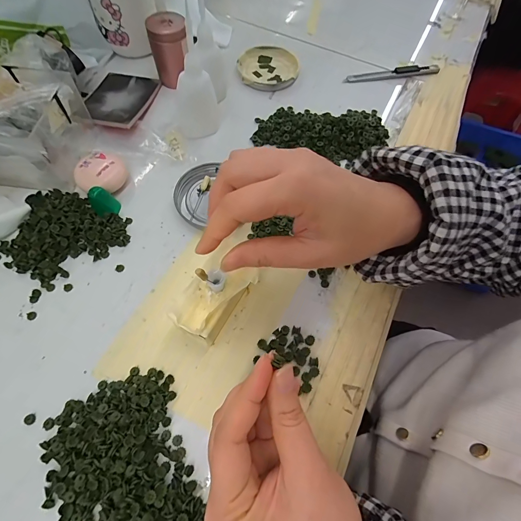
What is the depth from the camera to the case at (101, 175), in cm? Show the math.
Edge pixels: (73, 173), (128, 173)
Real size across the line of sight ≈ 5.5 cm
Size in pixels = 128 − 73 = 55 px
Focal length ≈ 310 px
Depth = focal length × real size / size in pixels = 310 × 5.5 / 55 = 31.0 cm
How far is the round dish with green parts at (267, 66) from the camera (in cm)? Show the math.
Edge pixels: (236, 68), (299, 68)
Real size across the line of sight ≈ 8.2 cm
Size in pixels = 299 − 236 = 63 px
Depth = focal length × real size / size in pixels = 310 × 8.2 / 63 = 40.3 cm
